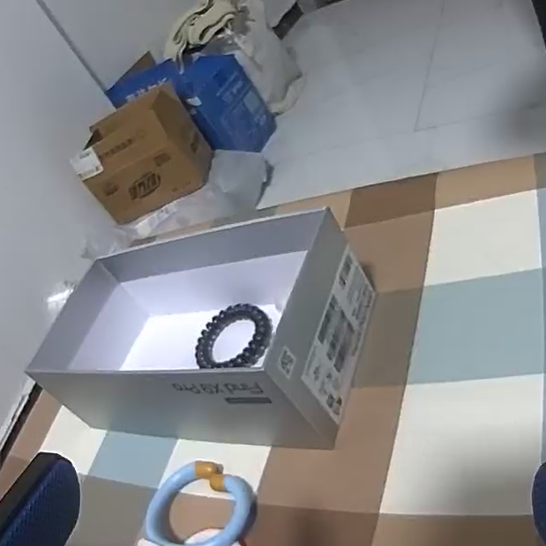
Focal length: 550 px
After a vertical flip of this frame, where would the grey box located at (119, 310) appear: right or left?
A: left B: right
Answer: A
Does dragging the grey box located at (119, 310) leftward take it away from the middle of the image?
A: no B: yes
Answer: B
